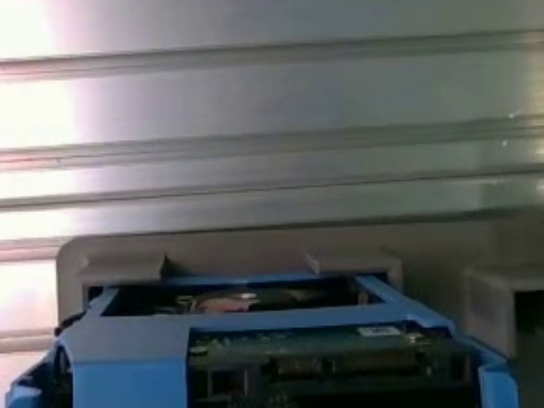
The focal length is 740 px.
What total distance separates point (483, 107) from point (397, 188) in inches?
2.09

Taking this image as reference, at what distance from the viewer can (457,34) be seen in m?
0.333

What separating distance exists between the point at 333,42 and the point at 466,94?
64 millimetres

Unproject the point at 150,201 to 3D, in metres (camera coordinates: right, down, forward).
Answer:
(-0.054, -0.002, 0.325)

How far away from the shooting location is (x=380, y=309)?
22.8cm

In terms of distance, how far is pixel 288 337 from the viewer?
201mm

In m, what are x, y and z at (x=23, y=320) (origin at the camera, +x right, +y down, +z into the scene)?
(-0.109, 0.051, 0.324)

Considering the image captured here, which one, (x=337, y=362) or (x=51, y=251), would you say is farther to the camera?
(x=51, y=251)

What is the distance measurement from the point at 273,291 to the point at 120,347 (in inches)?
4.29

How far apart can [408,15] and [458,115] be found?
0.050m

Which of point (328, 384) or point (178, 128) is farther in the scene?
point (178, 128)

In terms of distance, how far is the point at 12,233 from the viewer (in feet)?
1.053

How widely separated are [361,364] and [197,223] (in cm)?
15.7

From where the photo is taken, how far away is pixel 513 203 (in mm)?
340

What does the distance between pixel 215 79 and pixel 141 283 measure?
0.098m

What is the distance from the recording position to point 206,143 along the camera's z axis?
0.327 m

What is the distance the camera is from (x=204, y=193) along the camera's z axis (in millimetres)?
328

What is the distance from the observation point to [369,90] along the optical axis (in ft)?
1.084

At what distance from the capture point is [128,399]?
0.171 metres

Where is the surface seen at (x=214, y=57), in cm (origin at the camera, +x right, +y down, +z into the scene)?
(-2.6, -6.5, 32.4)

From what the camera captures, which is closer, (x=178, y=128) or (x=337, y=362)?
(x=337, y=362)
